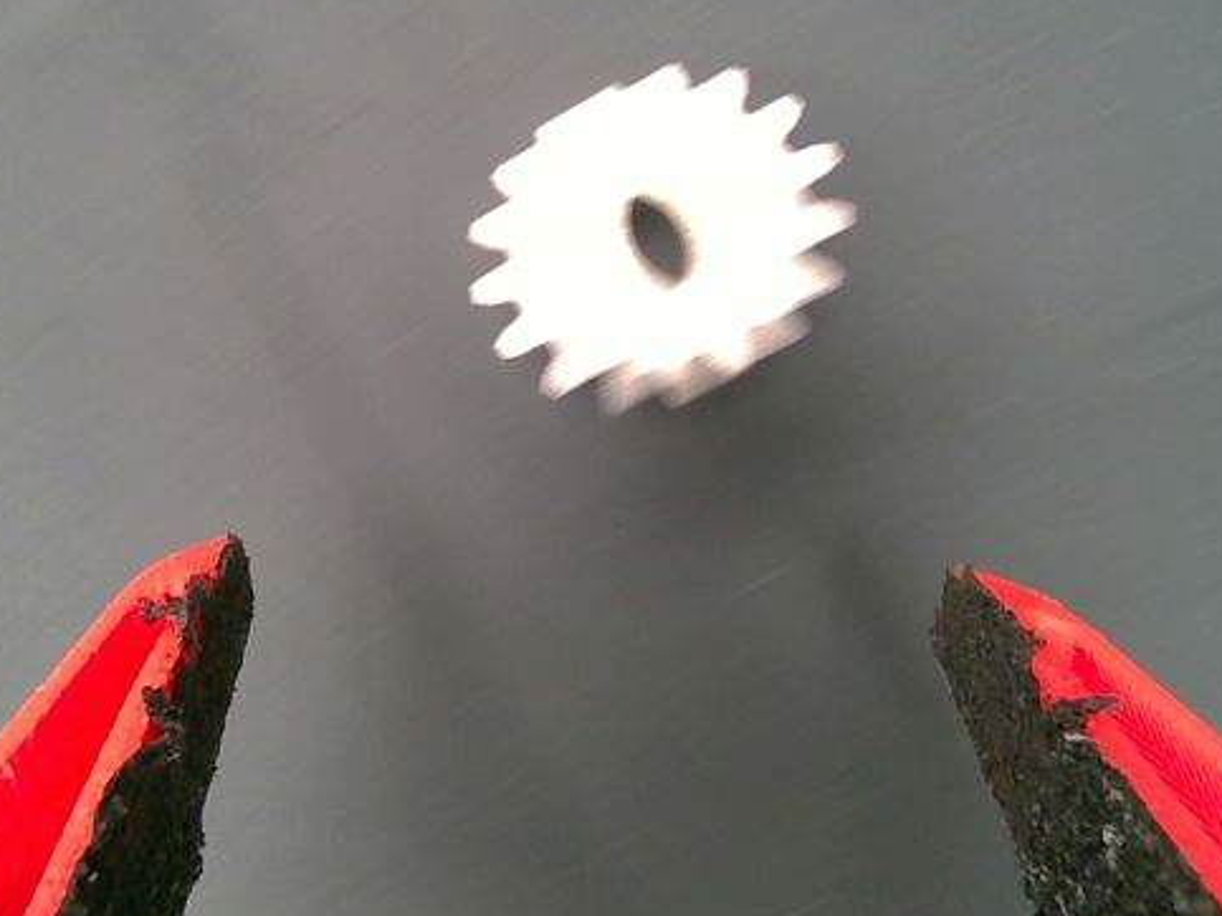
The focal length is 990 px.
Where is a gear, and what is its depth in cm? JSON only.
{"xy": [666, 145], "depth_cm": 12.7}
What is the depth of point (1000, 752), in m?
0.085
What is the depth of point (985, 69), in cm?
14.6
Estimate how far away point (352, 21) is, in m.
0.156
